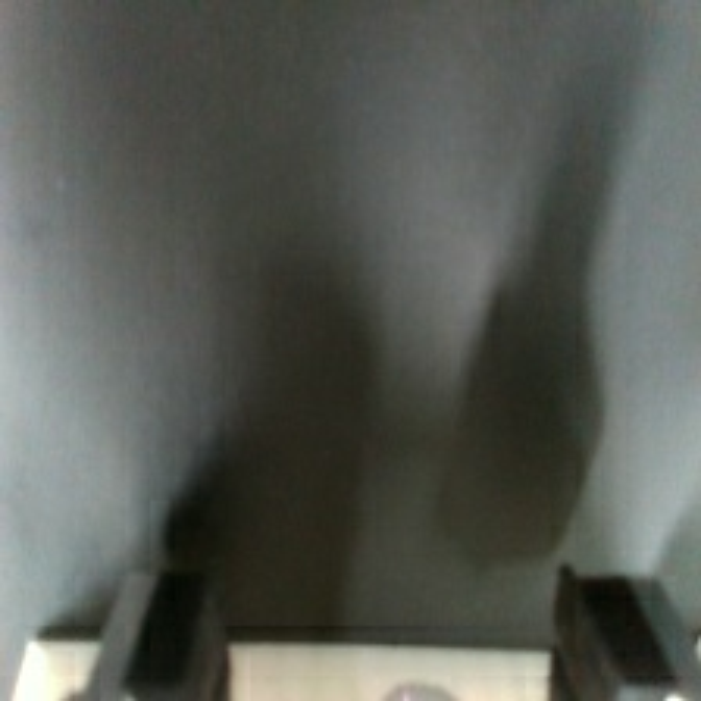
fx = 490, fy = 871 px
Could you work out the distance between the point at 427,486 and the point at 123,211? Reply in plain English. -> In the real scene, the point at 427,486 and the point at 123,211 are separated by 52 millimetres, point to point.
Could you work out the distance between the point at 280,574 and the point at 536,658? Reply in plain English. -> In the real scene, the point at 280,574 and the point at 536,658 are separated by 55 millimetres, point to point.
Could you work out the distance between the point at 35,233 and the point at 26,530? Reply in plain English. -> In the real scene, the point at 35,233 and the point at 26,530 are separated by 33 millimetres, point to point.
Which sits further from the lens, the point at 536,658 or the point at 123,211? Reply in plain English. -> Of the point at 123,211 and the point at 536,658, the one with the larger depth is the point at 536,658.
Estimate the camera's range to the point at 35,233. Reply in plain English. -> The camera sees the point at 35,233 at a depth of 61 millimetres.
distance from camera to the point at 261,480? Reply in plain English. -> Measured from the camera, the point at 261,480 is 79 millimetres away.
